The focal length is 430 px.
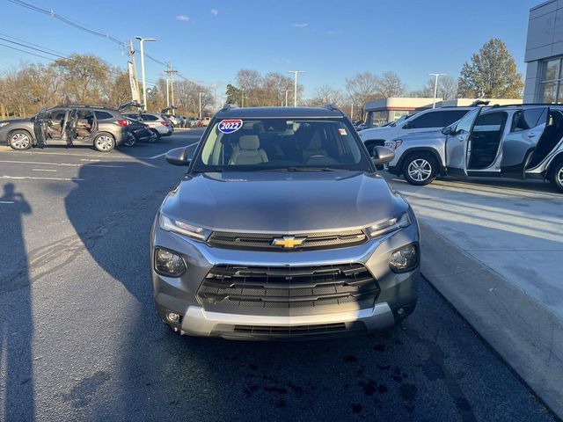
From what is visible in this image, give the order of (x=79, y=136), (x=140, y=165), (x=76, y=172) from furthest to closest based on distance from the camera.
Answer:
(x=79, y=136)
(x=140, y=165)
(x=76, y=172)

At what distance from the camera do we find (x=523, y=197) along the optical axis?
862cm

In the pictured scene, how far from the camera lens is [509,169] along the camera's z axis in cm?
925

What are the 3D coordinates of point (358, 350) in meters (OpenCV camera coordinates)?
(0.57, 1.03, 3.17)

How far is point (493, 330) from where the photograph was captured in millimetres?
3389

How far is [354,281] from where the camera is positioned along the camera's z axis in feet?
8.57

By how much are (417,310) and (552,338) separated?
101 centimetres

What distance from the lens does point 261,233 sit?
2.61 metres

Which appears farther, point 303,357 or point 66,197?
point 66,197

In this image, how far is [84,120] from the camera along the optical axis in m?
18.4

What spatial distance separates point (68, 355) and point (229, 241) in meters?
1.52

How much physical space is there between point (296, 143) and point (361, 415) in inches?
103

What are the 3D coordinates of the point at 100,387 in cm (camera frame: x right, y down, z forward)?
(-114, 112, 270)

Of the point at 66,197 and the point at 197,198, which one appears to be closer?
the point at 197,198

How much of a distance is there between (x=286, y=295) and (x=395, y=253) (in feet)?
2.50

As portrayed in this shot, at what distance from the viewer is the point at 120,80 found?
198 feet

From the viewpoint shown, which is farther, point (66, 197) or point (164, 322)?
point (66, 197)

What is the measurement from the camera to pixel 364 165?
3.96 metres

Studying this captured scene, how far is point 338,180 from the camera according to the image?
11.4ft

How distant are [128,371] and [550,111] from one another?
9.44 m

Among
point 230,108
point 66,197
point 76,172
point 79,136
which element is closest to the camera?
point 230,108

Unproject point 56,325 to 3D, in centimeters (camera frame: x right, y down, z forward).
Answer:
(-183, 94, 348)

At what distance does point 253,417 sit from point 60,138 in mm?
18734
